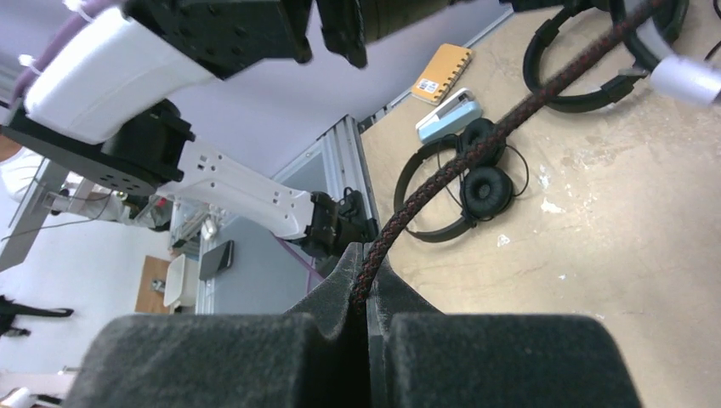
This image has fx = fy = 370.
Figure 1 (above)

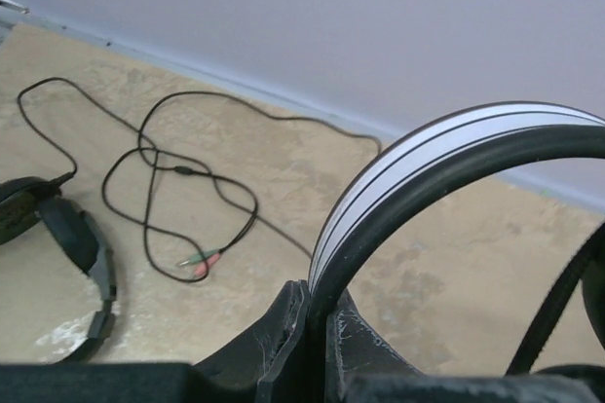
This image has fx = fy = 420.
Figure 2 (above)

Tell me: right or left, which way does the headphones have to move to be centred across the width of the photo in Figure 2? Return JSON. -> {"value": "right"}
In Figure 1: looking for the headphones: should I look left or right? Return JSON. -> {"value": "right"}
